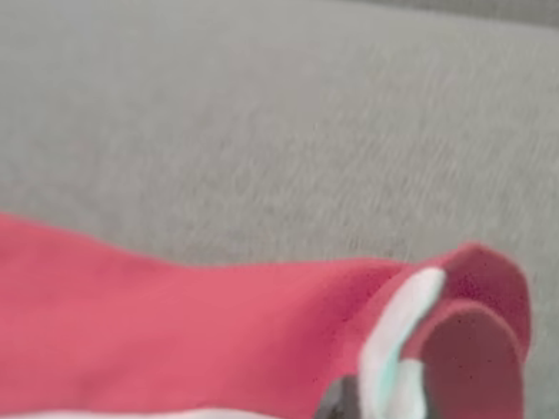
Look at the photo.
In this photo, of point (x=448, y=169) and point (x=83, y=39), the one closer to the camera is point (x=448, y=169).
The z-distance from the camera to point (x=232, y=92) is 26.4 cm.
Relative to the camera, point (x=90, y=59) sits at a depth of 29.4 cm.
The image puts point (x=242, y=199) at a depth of 21.3 cm.
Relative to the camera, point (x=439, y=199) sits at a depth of 20.6 cm.
